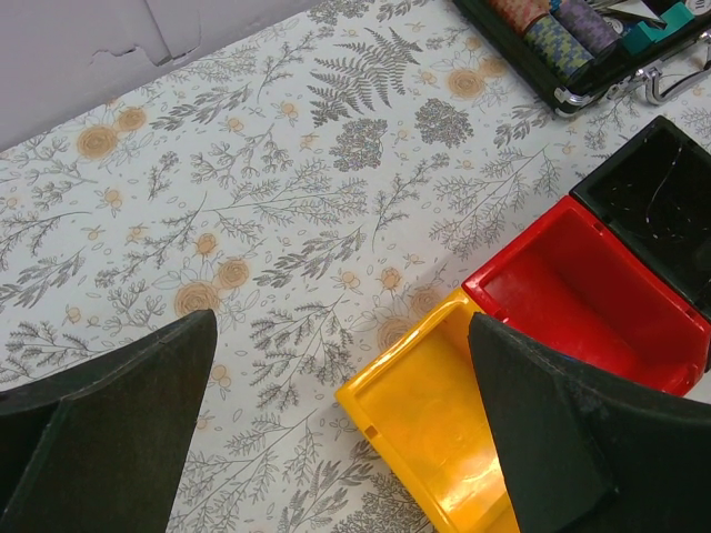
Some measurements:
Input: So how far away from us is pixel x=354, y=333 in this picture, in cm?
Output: 38.1 cm
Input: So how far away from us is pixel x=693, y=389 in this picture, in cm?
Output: 37.4 cm
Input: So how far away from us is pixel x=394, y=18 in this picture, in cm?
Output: 49.5 cm
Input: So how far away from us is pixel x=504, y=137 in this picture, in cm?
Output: 44.9 cm
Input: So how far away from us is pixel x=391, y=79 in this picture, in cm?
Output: 46.8 cm
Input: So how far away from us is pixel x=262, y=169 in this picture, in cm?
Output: 42.9 cm
